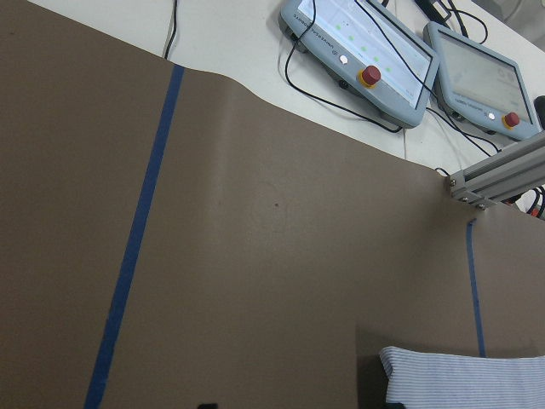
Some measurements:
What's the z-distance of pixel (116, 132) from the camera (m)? About 0.333 meters.
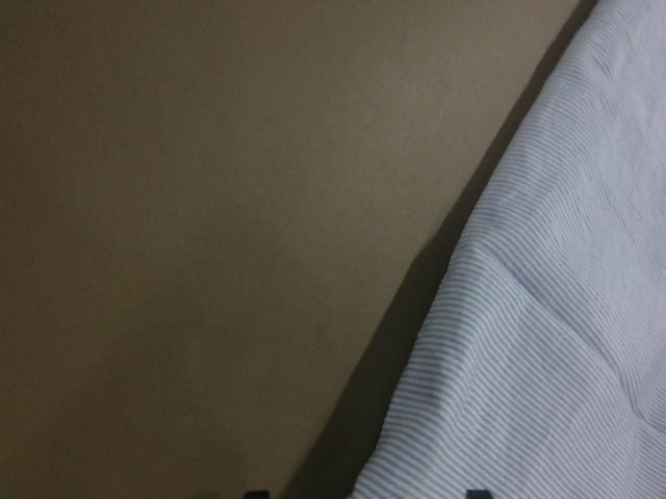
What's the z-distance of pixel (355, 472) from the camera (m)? About 0.180 meters.
